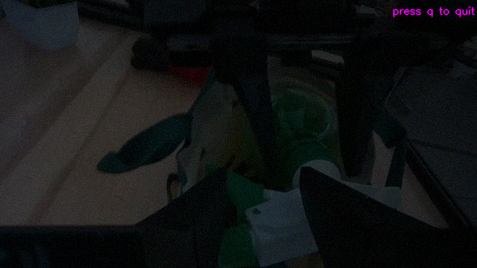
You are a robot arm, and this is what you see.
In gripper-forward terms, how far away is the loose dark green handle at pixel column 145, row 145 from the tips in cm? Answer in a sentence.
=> Counting only the direction the gripper points, the loose dark green handle at pixel column 145, row 145 is ahead of the jaw tips by 3.3 cm.
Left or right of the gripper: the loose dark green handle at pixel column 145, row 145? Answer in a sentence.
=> From the hand's current position, the loose dark green handle at pixel column 145, row 145 is to the left.
